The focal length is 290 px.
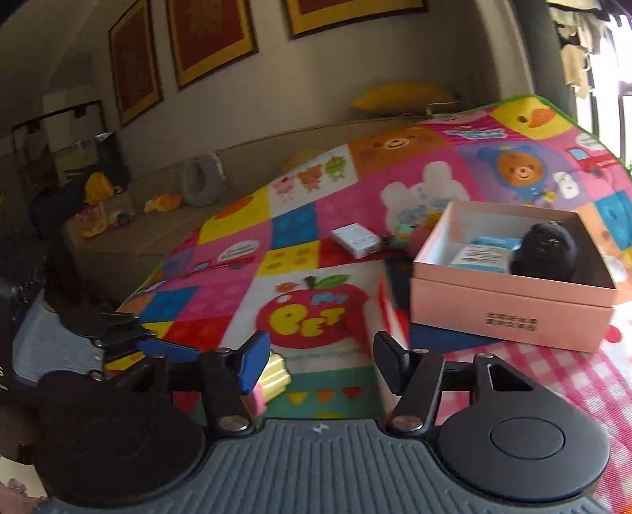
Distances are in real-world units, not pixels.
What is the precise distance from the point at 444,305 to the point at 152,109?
238.1 cm

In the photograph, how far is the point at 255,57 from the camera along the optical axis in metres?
1.294

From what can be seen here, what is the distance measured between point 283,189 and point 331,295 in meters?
0.329

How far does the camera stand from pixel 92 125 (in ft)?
6.495

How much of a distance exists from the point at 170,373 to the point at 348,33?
1.512 meters

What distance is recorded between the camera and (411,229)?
38.9cm

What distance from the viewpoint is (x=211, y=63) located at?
139.1 cm

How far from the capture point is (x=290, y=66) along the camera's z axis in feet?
4.115

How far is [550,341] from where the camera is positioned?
0.646 feet

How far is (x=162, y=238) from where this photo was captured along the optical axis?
3.882 feet

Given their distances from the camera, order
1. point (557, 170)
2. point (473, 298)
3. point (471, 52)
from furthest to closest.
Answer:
point (471, 52)
point (557, 170)
point (473, 298)

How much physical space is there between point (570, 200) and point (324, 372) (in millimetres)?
455

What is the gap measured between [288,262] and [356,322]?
0.191 metres

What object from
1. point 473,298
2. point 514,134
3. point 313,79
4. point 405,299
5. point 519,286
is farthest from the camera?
point 313,79

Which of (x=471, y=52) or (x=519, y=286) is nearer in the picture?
(x=519, y=286)

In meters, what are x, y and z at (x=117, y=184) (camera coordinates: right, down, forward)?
(-1.779, -0.716, 2.060)

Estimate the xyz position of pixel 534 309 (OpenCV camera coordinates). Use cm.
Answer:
(17.8, 3.6, 19.7)

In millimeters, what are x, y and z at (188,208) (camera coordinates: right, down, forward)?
(-740, -326, 1514)

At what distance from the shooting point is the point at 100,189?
1823 millimetres

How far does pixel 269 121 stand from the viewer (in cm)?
143.8

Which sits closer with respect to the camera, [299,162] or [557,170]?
[557,170]

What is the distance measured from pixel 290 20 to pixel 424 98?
86.6 cm
